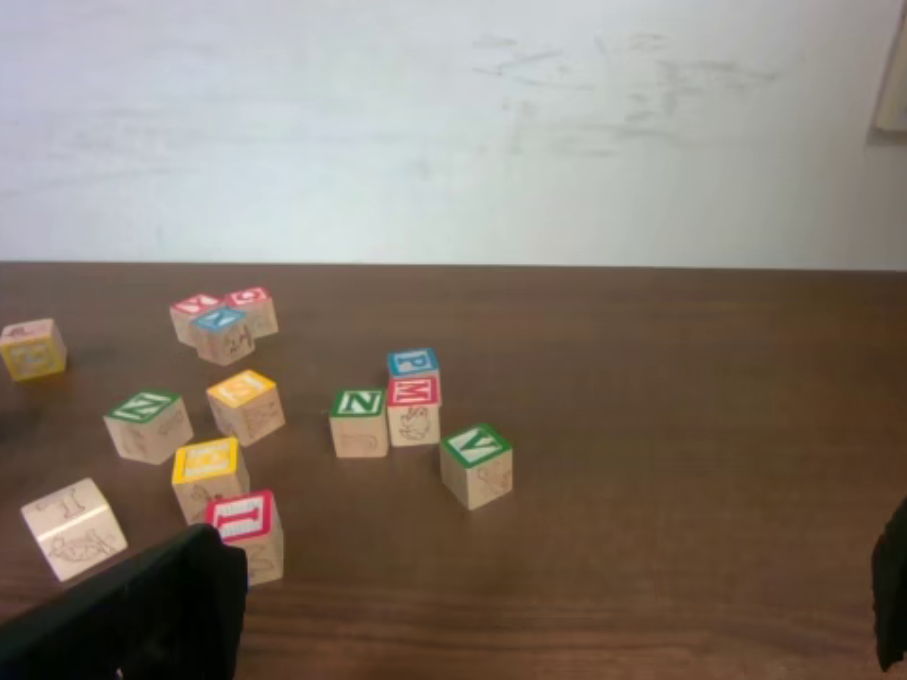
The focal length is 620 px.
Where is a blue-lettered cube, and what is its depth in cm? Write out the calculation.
Location: (223, 342)
Opposite edges: (195, 345), (249, 327)
Span in pixels = sqrt((249 - 195)^2 + (345 - 327)^2) = 57 px
Real span: about 4.1 cm
Distance from the camera = focal length * real span / span in pixels = 620 * 4.1 / 57 = 44.6 cm
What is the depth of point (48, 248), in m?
0.617
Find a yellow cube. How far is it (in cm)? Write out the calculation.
Location: (31, 340)
Opposite edges: (26, 323), (39, 376)
Span in pixels = sqrt((39 - 26)^2 + (376 - 323)^2) = 55 px
Real span: about 3.9 cm
Distance from the camera = focal length * real span / span in pixels = 620 * 3.9 / 55 = 44.0 cm
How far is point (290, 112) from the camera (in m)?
0.554
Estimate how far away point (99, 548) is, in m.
0.293
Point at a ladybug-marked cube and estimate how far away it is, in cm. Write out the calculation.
Location: (148, 424)
Opposite edges: (136, 393), (164, 462)
Span in pixels = sqrt((164 - 136)^2 + (462 - 393)^2) = 74 px
Real span: about 4.4 cm
Distance from the camera = focal length * real span / span in pixels = 620 * 4.4 / 74 = 36.9 cm
